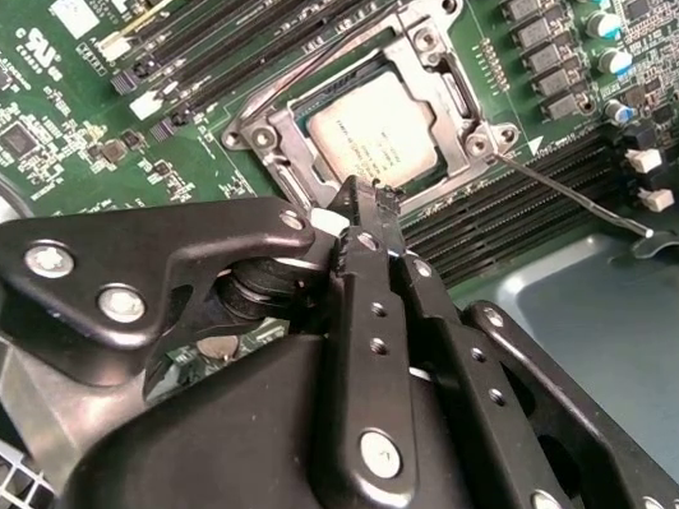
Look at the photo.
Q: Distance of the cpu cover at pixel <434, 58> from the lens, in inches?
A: 7.2 in
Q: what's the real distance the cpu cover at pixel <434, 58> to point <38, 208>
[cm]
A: 17.4 cm
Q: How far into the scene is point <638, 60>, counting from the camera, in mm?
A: 189 mm
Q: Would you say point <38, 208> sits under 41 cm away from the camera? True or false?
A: True
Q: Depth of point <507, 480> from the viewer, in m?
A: 0.069 m
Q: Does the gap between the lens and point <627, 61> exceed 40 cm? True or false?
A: False
